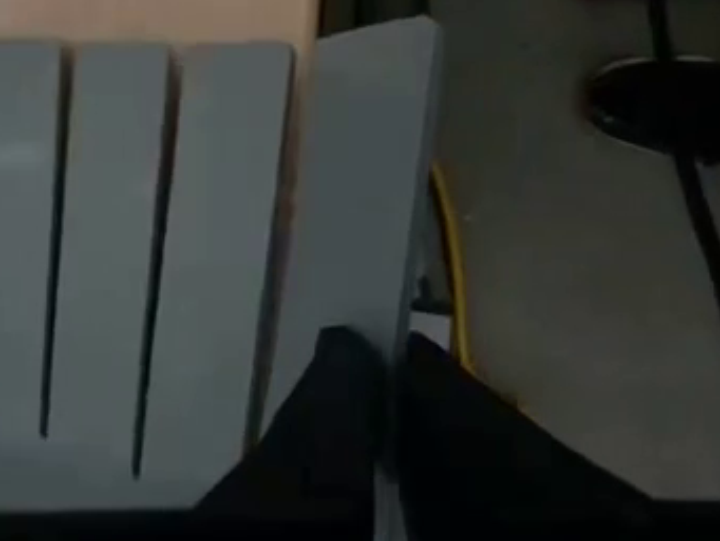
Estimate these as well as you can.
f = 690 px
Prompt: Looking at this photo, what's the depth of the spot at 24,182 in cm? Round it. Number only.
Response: 16

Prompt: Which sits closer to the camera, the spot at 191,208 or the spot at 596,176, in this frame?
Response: spot at 191,208

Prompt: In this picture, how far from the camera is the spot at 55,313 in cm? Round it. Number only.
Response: 17

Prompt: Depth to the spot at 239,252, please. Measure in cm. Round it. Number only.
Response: 15

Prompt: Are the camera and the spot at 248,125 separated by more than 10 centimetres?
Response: Yes

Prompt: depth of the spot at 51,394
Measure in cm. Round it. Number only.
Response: 17

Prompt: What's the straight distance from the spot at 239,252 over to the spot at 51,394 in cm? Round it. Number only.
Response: 7

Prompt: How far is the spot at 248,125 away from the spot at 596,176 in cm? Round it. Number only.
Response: 76

